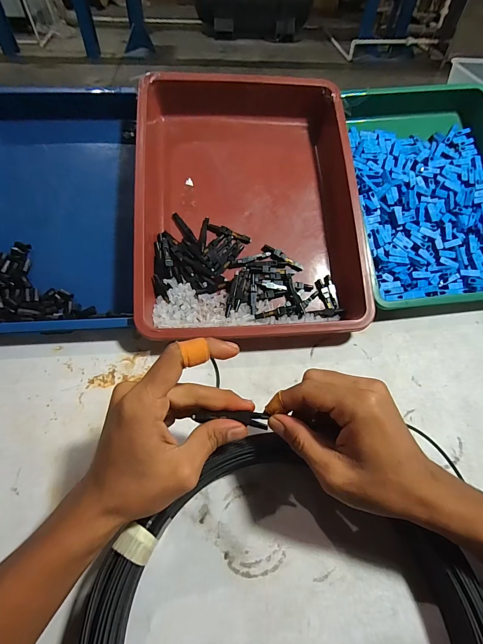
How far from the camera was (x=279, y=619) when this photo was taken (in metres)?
0.23

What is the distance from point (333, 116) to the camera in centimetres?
42.4

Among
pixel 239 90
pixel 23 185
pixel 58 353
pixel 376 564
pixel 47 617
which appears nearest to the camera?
pixel 47 617

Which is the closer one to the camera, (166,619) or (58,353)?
(166,619)

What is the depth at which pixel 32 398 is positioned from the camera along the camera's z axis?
32.7 centimetres

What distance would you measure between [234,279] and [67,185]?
25.7cm

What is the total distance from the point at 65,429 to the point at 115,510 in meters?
0.14

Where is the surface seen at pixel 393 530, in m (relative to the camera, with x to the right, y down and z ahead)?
(0.128, 0.175, 0.269)

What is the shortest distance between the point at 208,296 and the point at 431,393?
27.6cm

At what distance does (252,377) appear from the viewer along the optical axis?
35.3 centimetres

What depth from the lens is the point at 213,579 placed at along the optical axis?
0.25m

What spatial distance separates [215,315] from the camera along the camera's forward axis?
387mm

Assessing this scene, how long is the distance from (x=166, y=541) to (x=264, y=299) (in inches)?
10.42

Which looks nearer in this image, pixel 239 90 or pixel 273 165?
pixel 273 165

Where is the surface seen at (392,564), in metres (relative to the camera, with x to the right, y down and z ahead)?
(0.121, 0.195, 0.258)

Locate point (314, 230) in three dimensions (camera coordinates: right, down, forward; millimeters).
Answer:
(98, -123, 432)

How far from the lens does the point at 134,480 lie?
0.667ft

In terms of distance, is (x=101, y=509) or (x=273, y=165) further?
(x=273, y=165)

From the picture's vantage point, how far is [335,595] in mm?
244

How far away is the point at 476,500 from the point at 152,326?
0.31 m

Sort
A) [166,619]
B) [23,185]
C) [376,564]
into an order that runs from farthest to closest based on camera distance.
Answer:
1. [23,185]
2. [376,564]
3. [166,619]

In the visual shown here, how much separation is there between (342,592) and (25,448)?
0.30m

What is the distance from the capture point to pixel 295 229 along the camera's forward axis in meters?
0.43
